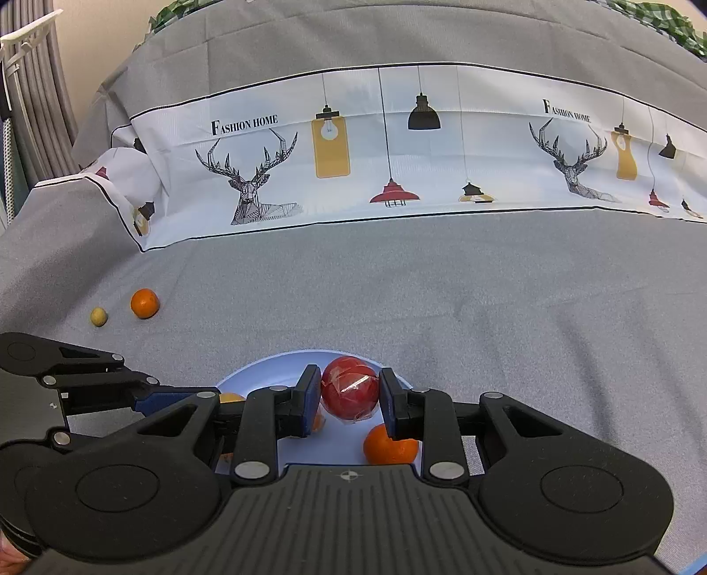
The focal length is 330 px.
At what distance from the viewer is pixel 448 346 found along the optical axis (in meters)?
0.297

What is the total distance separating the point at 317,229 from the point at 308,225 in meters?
0.023

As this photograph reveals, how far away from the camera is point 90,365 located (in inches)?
5.40

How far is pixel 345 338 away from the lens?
32.4cm

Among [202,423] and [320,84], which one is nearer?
[202,423]

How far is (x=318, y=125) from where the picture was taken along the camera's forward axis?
535mm

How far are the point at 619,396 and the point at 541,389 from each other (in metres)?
0.084

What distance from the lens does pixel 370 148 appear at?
0.547m

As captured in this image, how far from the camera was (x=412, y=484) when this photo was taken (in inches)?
2.12

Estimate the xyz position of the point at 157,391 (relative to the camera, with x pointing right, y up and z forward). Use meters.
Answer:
(-0.108, -0.052, 0.155)

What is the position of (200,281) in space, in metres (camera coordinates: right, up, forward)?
(-0.208, 0.023, 0.422)

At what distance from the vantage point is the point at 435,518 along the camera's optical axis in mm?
44

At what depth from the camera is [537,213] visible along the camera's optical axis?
1.529 ft

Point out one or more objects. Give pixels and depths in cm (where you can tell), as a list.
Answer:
- white printed band (398, 150)
- red wrapped apple (351, 394): 12.9 cm
- small yellow fruit (99, 317): 36.7 cm
- loose orange (144, 303): 36.3 cm

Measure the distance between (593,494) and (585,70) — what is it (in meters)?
0.747

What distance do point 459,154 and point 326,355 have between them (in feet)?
1.495

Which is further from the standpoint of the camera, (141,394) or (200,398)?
(141,394)

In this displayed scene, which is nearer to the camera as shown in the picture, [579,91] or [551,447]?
[551,447]
